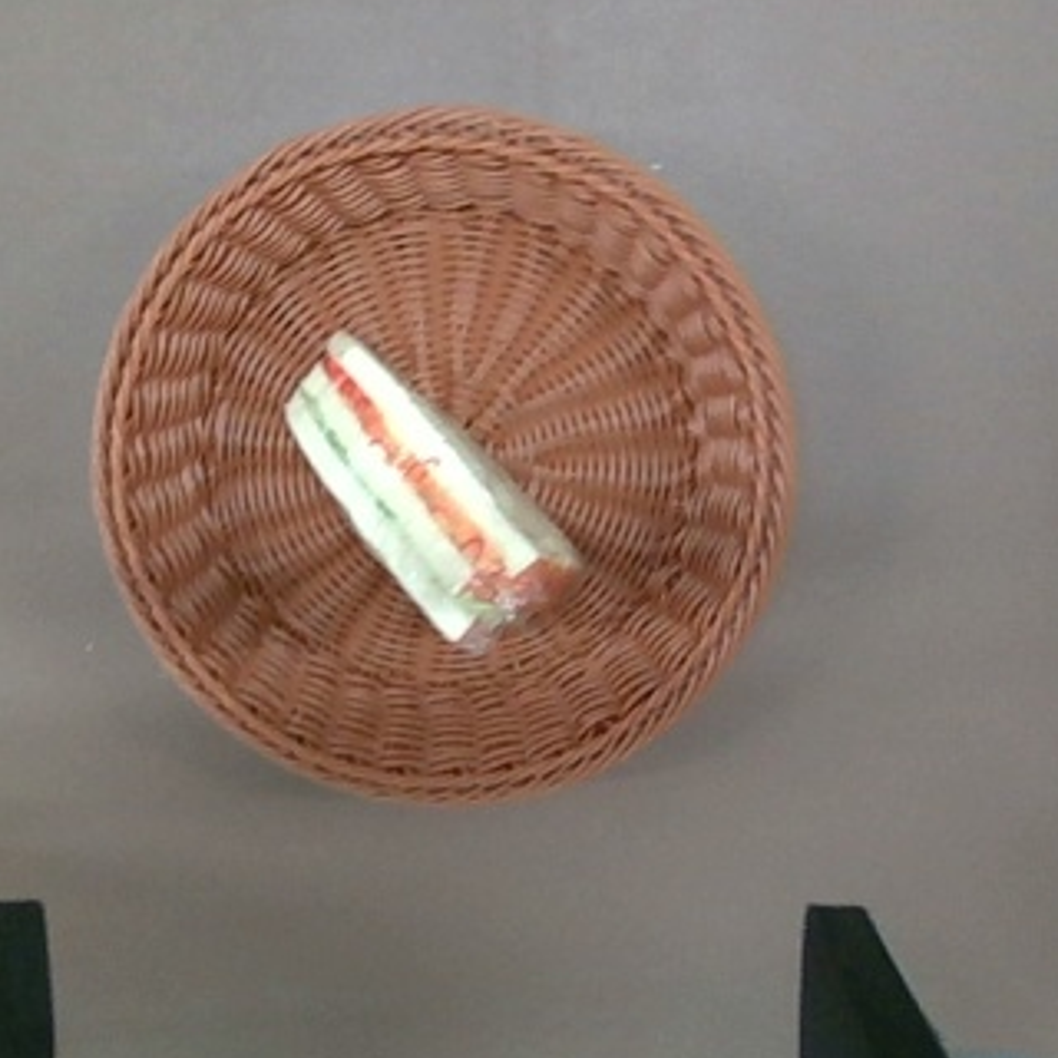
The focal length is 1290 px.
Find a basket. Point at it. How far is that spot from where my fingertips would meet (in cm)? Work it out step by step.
Where the fingertips would meet: at (436, 924), depth ≈ 16.3 cm
Basket: at (510, 262), depth ≈ 56.1 cm
Forward = object depth - fingertip depth = 56.1 - 16.3 = 39.8 cm
Right of the fingertips ≈ 0.3 cm
Down from the fingertips ≈ -16.2 cm
Straight-line distance = sqrt(forward^2 + right^2 + down^2) = sqrt(39.8^2 + 0.3^2 + (-16.2)^2) = 43.0 cm
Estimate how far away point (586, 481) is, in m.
0.579
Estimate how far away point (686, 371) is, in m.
0.566
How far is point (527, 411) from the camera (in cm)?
57.2
